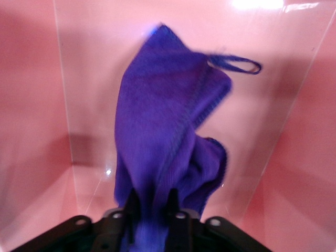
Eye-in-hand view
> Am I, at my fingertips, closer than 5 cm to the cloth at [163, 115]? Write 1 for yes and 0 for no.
0
